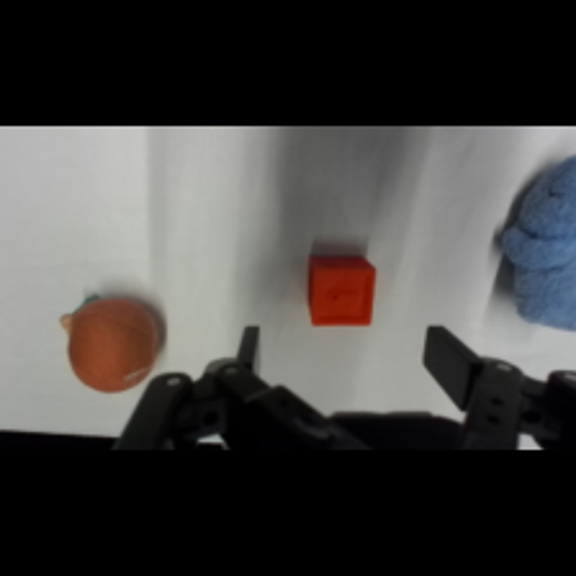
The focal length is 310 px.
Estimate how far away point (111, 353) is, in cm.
28.8
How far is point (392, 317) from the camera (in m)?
0.352
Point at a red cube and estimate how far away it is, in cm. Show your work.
Position in the image: (343, 289)
Endpoints: (309, 291), (374, 291)
Size in the image = 374 − 309 = 65 px
Actual size ≈ 5.9 cm
Depth = focal length × actual size / size in the image = 310 × 5.9 / 65 = 28.1 cm
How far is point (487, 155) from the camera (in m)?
0.294
